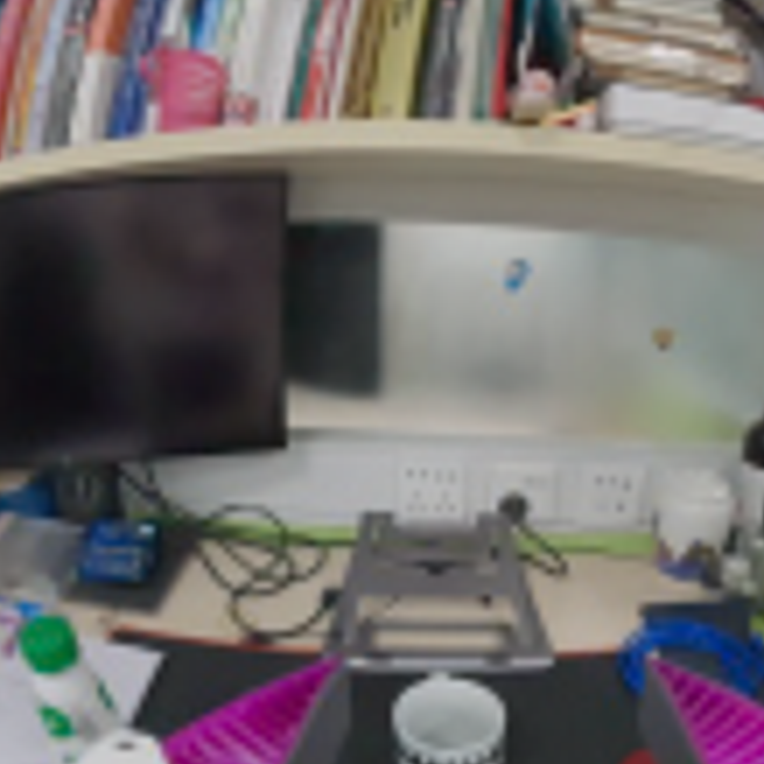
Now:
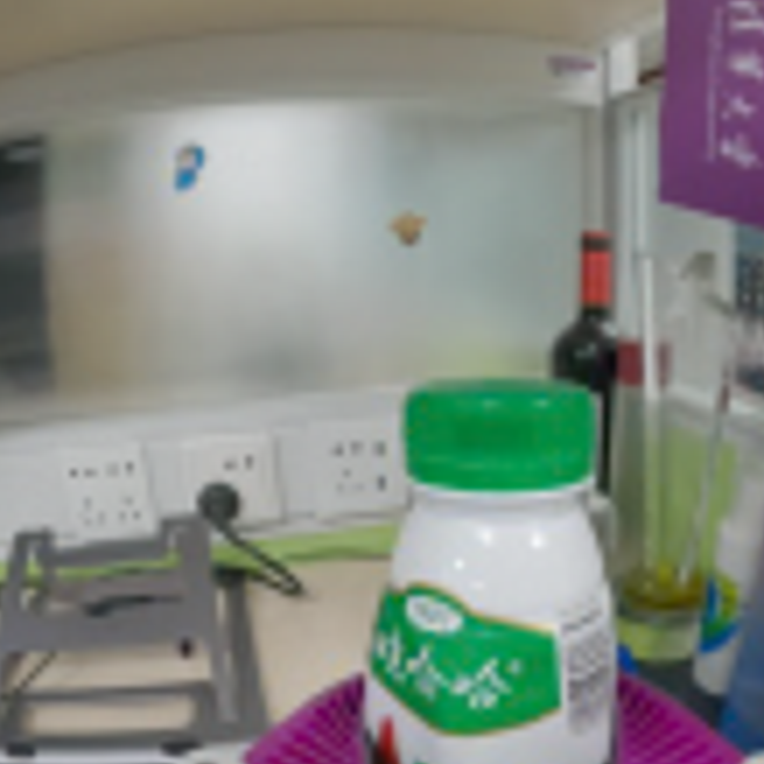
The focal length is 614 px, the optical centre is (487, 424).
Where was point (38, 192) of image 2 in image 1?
[394, 272]
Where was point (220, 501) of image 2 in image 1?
[515, 505]
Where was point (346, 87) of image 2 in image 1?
[631, 233]
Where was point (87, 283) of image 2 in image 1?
[432, 345]
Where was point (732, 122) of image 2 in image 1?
out of view
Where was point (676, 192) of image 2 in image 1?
out of view
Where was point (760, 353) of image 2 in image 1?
out of view
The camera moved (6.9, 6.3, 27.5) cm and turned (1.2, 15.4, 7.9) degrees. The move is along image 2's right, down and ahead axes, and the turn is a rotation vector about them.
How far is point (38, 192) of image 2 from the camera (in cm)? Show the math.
Same point in image 1: (394, 272)
Lens distortion: too large to triangulate
Depth by eye ≈ 40.1 cm
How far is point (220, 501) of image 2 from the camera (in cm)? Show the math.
Same point in image 1: (515, 505)
Lens distortion: too large to triangulate
Depth by eye ≈ 47.9 cm
